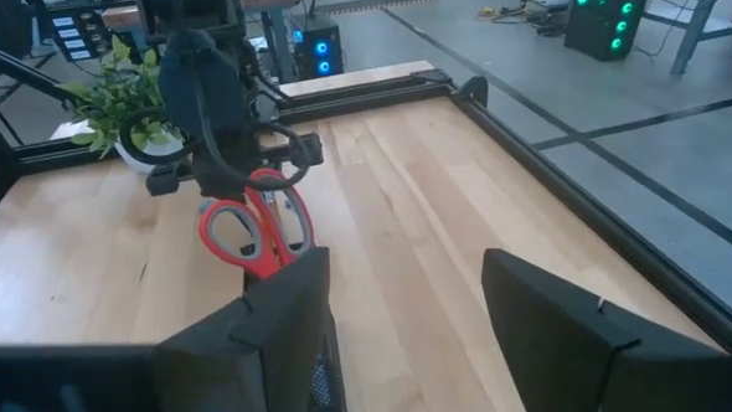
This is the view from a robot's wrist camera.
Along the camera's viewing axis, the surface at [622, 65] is 2715 millimeters out.
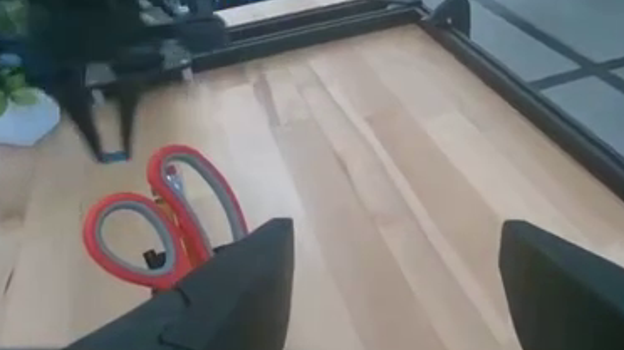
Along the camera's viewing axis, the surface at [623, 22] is 2301 millimeters out.
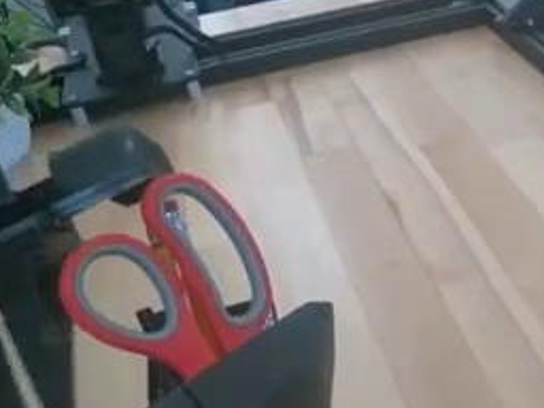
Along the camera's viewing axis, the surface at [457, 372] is 357 millimeters out.
